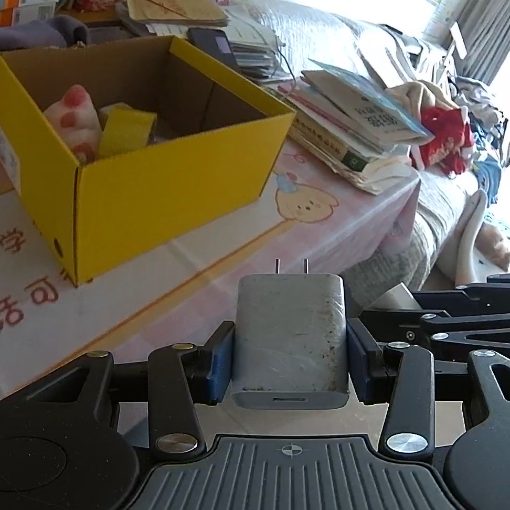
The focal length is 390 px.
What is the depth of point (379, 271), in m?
0.897
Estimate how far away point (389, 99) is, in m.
0.678
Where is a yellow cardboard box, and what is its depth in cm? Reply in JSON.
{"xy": [166, 177], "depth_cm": 28.9}
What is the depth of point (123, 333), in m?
0.274
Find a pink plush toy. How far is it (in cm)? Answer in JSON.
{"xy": [74, 119], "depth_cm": 31.9}
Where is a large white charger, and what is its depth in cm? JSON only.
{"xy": [289, 339], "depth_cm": 13.3}
